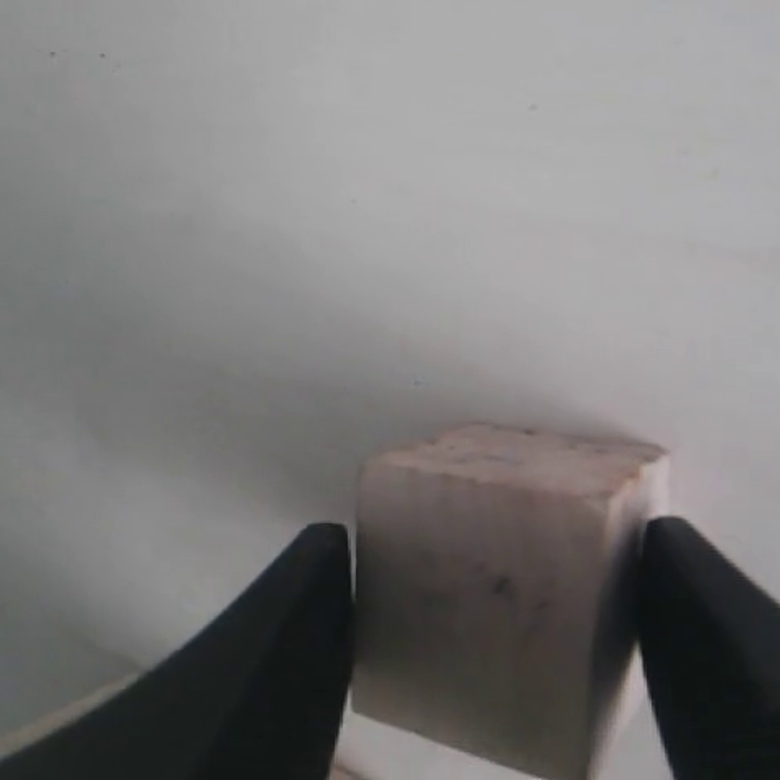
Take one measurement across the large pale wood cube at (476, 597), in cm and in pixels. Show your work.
Real size ~ 3.9 cm
Edges: (356, 583), (631, 615)
Size in the image = sqrt((631 - 356)**2 + (615 - 583)**2) = 277 px
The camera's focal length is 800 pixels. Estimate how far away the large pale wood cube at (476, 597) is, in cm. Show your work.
Depth = focal length * real size / size in the image = 800 * 3.9 / 277 = 11.3 cm
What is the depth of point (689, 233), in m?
0.134
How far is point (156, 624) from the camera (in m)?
0.193
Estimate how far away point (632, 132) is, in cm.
13.7
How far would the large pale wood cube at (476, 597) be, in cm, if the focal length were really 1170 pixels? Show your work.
Depth = focal length * real size / size in the image = 1170 * 3.9 / 277 = 16.5 cm
